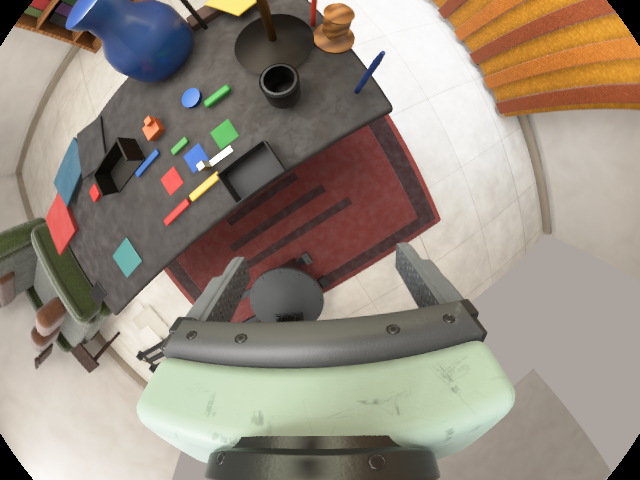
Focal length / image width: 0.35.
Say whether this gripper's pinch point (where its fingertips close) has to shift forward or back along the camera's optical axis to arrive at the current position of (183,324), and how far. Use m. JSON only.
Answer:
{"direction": "back", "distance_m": 0.089}

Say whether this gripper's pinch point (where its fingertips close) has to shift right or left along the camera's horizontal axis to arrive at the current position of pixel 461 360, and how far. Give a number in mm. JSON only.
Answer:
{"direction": "right", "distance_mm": 39}

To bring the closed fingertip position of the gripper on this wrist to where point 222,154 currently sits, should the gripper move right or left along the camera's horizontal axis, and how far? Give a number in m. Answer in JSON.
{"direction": "left", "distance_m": 0.247}

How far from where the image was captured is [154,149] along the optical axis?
1.593 feet

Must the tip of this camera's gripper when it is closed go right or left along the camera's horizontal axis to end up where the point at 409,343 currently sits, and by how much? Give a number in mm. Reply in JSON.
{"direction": "right", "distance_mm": 26}

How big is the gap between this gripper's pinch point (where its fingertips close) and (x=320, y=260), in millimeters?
1201

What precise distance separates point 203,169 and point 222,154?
63mm

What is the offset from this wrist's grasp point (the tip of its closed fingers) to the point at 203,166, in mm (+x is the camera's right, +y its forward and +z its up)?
(-279, 306, 192)

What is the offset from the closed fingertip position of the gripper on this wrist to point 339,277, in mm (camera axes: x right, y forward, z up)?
(123, 1249, -222)

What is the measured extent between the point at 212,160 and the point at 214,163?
0.010m

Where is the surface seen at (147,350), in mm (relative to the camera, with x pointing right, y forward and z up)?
(-1693, 1565, -1085)

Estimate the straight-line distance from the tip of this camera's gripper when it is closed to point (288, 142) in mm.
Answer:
440

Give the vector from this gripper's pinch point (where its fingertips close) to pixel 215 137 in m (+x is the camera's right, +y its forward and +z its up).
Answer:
(-0.267, 0.328, 0.278)

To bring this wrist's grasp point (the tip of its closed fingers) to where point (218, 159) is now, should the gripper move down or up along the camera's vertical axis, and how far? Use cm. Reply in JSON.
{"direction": "up", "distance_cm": 22.1}

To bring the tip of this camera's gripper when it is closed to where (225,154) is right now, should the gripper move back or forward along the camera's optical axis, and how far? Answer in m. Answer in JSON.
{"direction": "forward", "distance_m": 0.342}

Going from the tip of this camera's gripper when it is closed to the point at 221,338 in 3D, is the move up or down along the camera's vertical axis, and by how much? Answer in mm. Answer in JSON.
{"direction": "down", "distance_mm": 18}

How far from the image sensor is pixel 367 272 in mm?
1434

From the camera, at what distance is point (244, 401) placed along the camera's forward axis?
45 millimetres

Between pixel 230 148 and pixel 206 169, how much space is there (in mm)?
80

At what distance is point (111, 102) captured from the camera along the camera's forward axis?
1.350ft
